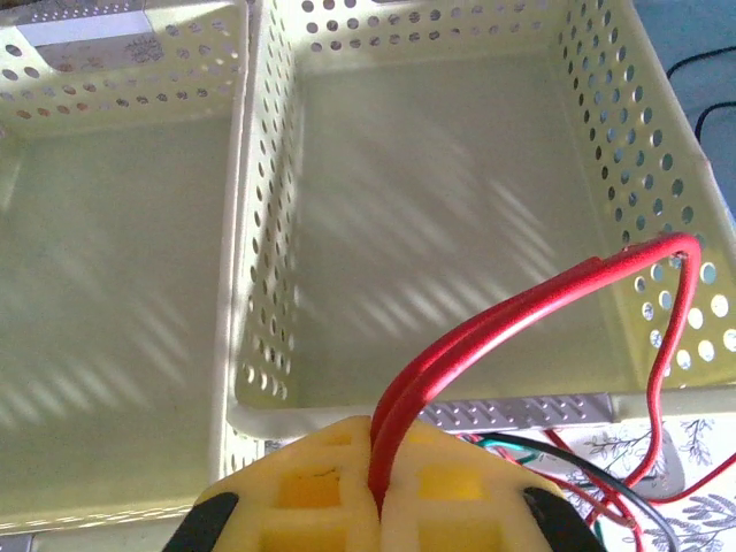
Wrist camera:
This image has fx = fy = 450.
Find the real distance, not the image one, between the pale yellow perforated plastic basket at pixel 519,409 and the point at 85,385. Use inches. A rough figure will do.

9in.

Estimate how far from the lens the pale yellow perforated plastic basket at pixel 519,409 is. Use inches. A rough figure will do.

6in.

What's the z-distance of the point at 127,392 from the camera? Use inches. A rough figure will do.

10in.

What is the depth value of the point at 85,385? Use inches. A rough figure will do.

10in.

